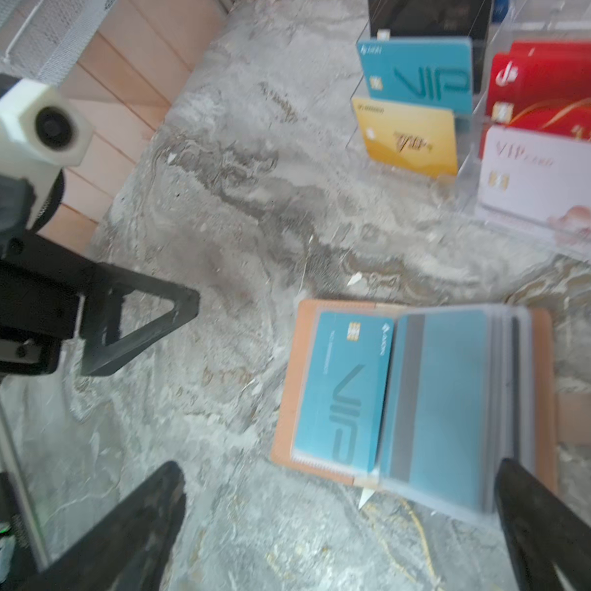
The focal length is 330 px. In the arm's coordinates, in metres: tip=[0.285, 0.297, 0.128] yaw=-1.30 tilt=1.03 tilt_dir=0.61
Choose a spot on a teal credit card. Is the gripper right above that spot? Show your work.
Teal credit card: pixel (345, 384)
Going straight down, the gripper lands at: (421, 474)
Gap right in the picture: about -0.044 m
Gap up in the picture: about 0.047 m
Picture right, in the arm's axes = (cos(yaw), sin(yaw)) = (cos(-1.30), sin(-1.30)) = (0.267, -0.964)
Picture up, in the arm's axes = (-sin(yaw), cos(yaw)) = (0.964, 0.267)
Move = gap right * picture right + gap up * picture up = -0.044 * (0.267, -0.964) + 0.047 * (0.964, 0.267) = (0.034, 0.055) m
Goal = tip + move = (0.285, 0.297) + (0.034, 0.055) = (0.319, 0.352) m
Length of the move = sqrt(0.034^2 + 0.055^2) = 0.065 m
Lined up (within 0.02 m)? 0.065 >= 0.02, so no
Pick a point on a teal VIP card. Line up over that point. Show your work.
Teal VIP card: pixel (414, 70)
Going straight down, the gripper lands at: (421, 474)
Gap right in the picture: about 0.036 m (measured parallel to the ground, though from here the point appears left of the landing spot)
Gap up in the picture: about 0.214 m
Picture right, in the arm's axes = (cos(yaw), sin(yaw)) = (cos(-1.30), sin(-1.30)) = (0.267, -0.964)
Picture up, in the arm's axes = (-sin(yaw), cos(yaw)) = (0.964, 0.267)
Move = gap right * picture right + gap up * picture up = 0.036 * (0.267, -0.964) + 0.214 * (0.964, 0.267) = (0.216, 0.022) m
Goal = tip + move = (0.285, 0.297) + (0.216, 0.022) = (0.501, 0.319) m
Length of the move = sqrt(0.216^2 + 0.022^2) = 0.217 m
Lined up to begin with (within 0.02 m)? 0.217 >= 0.02, so no
